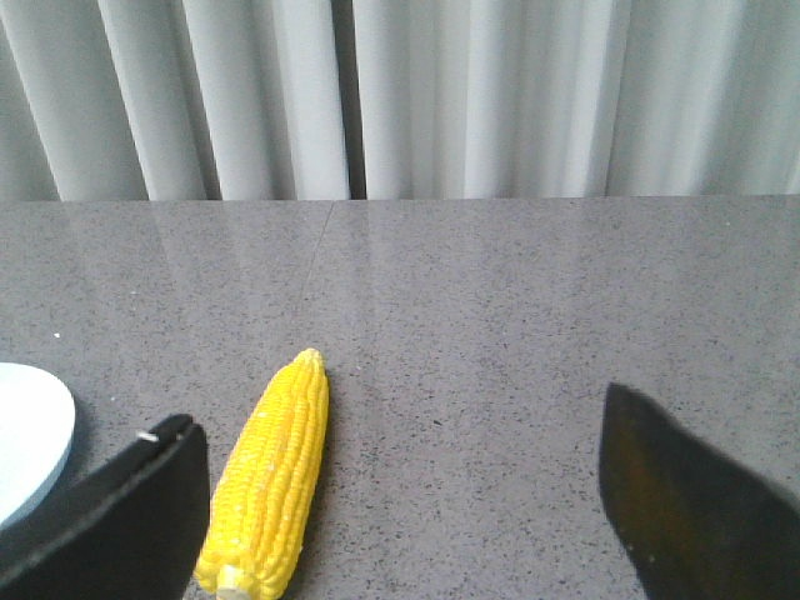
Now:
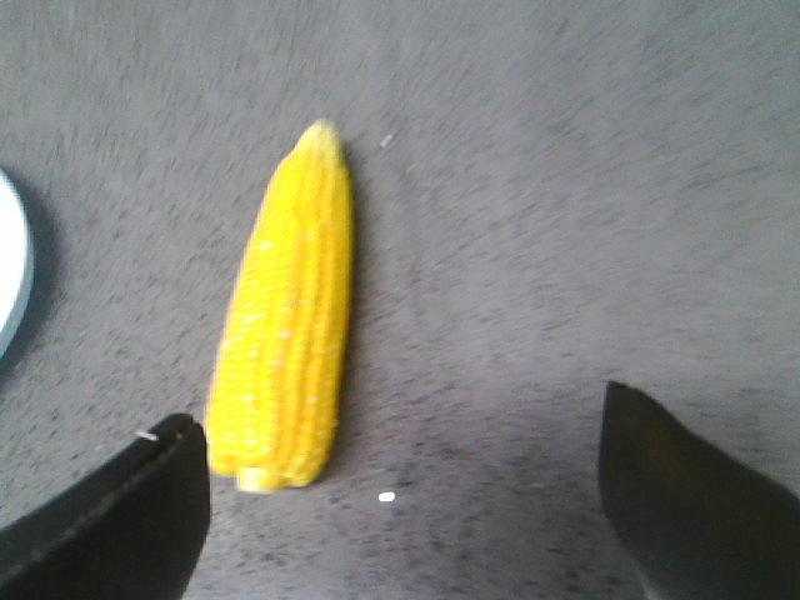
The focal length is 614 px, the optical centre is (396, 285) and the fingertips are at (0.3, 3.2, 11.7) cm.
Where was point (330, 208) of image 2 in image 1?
[314, 395]
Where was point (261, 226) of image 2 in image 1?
[262, 403]
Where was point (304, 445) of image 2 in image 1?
[276, 550]
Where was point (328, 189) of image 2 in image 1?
[313, 383]
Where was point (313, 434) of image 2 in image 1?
[283, 544]
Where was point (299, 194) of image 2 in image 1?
[292, 384]
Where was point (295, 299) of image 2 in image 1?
[281, 446]
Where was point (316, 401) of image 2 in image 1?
[289, 520]
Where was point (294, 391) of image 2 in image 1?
[273, 507]
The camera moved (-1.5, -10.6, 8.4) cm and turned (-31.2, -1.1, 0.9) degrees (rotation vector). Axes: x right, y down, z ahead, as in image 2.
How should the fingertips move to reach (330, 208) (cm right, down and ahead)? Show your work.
Match in image 1: (314, 395)
Lens distortion: small
Without the rotation = (314, 395) rotated by (31.2, 1.1, -0.9) degrees = (321, 50)
Disparity in y = 50 - 208 = -158 px
Pixels from centre = 50 - 285 = -235 px
Depth = (focal length · move down - pixels from centre · move ahead) / disparity = (614 · (-10.6) - (-235) · 8.4) / (-158) = (-6508.4 - (-1974)) / (-158) = -4534.4 / (-158) = 28.7 cm
Right of the camera = (x - centre x) · depth / focal length = (330 - 396) · 28.7 / 614 = -3.1 cm
Down from the camera = (y - centre y) · depth / focal length = (208 - 285) · 28.7 / 614 = -3.6 cm
From the fingertips = (right, down, depth) - fingertips = (-3.1, -3.6, 28.7) - (0.3, 3.2, 11.7) = (-3.4, -6.8, 17.0) cm
Between the fingers? no
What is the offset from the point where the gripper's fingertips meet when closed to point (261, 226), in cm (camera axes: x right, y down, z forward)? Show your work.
Match in image 1: (262, 403)
Lens distortion: small
Without the rotation = (262, 403) rotated by (31.2, 1.1, -0.9) degrees = (268, 60)
Disparity in y = 60 - 226 = -166 px
Pixels from centre = 60 - 285 = -225 px
Depth = (focal length · move down - pixels from centre · move ahead) / disparity = (614 · (-10.6) - (-225) · 8.4) / (-166) = (-6508.4 - (-1890)) / (-166) = -4618.4 / (-166) = 27.8 cm
Right of the camera = (x - centre x) · depth / focal length = (261 - 396) · 27.8 / 614 = -6.1 cm
Down from the camera = (y - centre y) · depth / focal length = (226 - 285) · 27.8 / 614 = -2.7 cm
From the fingertips = (right, down, depth) - fingertips = (-6.1, -2.7, 27.8) - (0.3, 3.2, 11.7) = (-6.4, -5.9, 16.1) cm
Between the fingers? no
